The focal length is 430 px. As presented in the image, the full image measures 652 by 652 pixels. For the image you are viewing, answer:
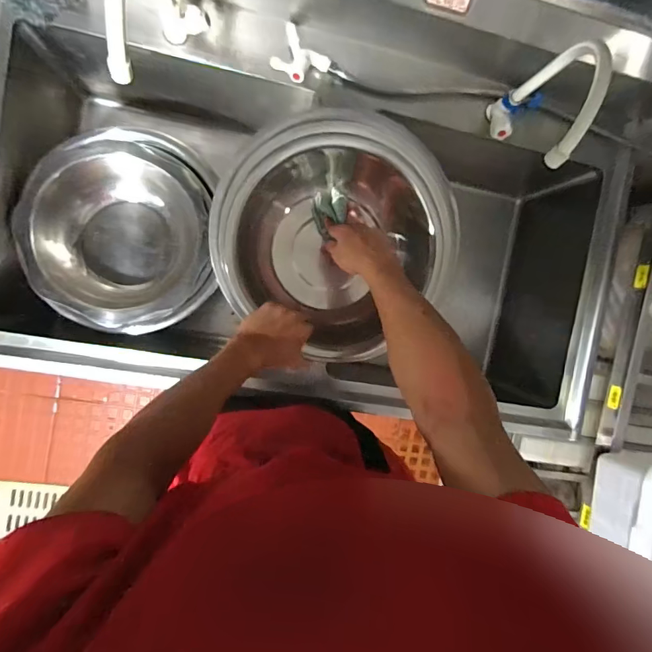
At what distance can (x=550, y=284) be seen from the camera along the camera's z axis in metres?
0.988

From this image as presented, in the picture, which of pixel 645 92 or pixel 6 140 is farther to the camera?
pixel 645 92

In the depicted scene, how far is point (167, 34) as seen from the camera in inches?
27.70

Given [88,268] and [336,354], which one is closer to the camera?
[336,354]

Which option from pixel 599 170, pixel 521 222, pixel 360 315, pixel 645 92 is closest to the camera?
pixel 360 315

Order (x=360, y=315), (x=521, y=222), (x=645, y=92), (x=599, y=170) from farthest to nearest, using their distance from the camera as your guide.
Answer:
(x=521, y=222) > (x=599, y=170) > (x=645, y=92) > (x=360, y=315)

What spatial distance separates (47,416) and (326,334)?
4.131 feet

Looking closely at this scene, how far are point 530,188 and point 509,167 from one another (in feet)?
0.258

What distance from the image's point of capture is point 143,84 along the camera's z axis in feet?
3.055

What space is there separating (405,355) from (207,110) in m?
0.789

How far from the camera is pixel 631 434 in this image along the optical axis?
4.144ft

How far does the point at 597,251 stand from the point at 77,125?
44.75 inches

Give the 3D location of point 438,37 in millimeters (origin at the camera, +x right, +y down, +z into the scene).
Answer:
(206, -529, 785)

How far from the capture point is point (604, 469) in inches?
31.98

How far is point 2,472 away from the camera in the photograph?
1.488m

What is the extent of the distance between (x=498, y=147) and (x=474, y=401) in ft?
2.937

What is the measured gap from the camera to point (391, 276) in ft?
1.770

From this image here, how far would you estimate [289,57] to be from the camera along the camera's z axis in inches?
28.89

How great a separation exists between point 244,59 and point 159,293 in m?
0.446

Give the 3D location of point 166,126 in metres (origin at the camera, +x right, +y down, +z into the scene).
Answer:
(-0.376, -0.470, 1.008)

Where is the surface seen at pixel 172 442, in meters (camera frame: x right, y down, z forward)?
(-0.165, 0.125, 0.460)

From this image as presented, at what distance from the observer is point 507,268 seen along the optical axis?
1.122m

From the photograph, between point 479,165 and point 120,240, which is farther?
point 479,165
